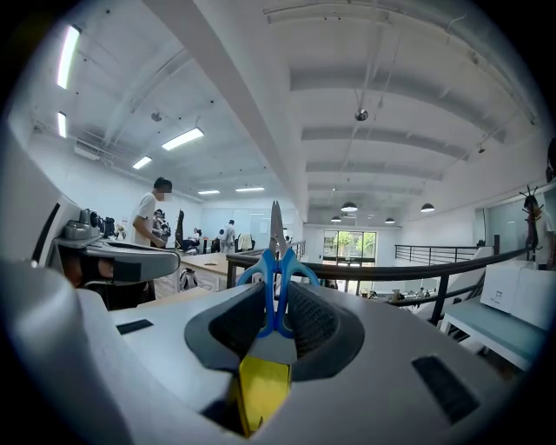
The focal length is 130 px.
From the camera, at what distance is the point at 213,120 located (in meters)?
2.44

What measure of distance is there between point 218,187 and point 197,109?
4211mm

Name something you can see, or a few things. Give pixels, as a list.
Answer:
- white beamed ceiling (391,96)
- scissors (274,261)

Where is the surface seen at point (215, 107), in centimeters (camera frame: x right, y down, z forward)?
(-131.7, -235.7, 208.4)

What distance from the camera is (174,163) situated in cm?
425.5

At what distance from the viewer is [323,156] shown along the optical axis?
12.022 ft

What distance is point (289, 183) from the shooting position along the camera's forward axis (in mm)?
2391

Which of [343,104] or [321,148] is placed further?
[321,148]

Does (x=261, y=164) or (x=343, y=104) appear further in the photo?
(x=261, y=164)

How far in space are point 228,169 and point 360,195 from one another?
589.6 cm

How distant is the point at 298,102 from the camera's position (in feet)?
6.68

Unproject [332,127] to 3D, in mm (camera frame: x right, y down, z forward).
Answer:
(1266, -2160, 2559)

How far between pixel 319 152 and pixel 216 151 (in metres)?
3.20

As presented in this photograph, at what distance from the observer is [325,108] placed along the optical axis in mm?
2075

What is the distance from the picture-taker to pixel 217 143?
10.922 feet

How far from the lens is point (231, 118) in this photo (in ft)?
8.01

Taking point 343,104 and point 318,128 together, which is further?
point 318,128

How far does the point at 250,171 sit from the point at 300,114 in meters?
3.10
